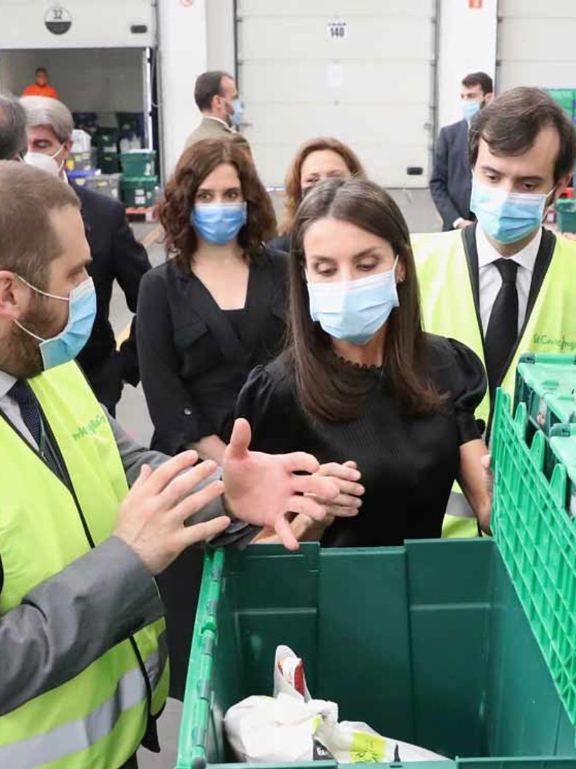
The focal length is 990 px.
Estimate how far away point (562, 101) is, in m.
10.95
